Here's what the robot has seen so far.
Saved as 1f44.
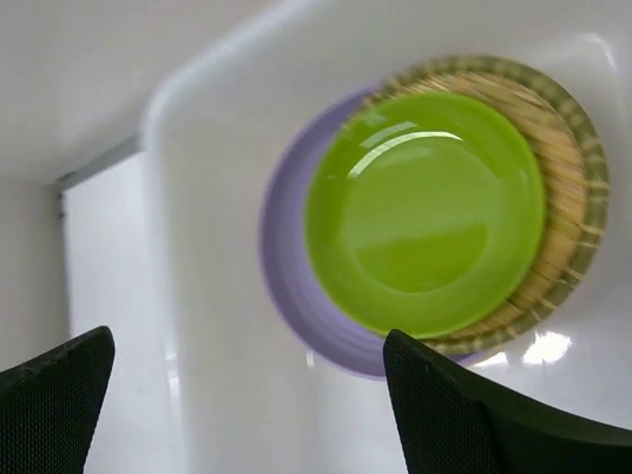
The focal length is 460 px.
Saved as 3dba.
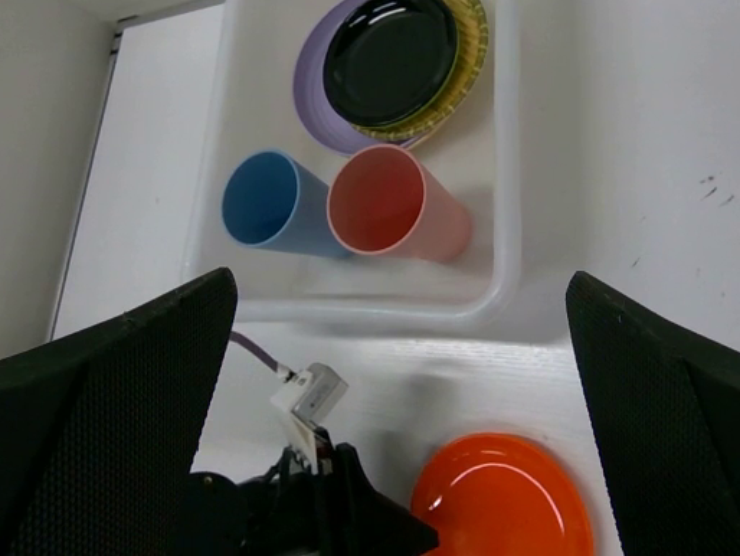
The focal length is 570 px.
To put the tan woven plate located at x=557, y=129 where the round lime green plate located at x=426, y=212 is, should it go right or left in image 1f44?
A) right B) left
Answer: B) left
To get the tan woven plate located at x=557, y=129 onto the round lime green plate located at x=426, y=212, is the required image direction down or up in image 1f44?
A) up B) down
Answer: B) down
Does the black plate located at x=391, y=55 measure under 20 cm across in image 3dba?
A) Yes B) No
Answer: A) Yes
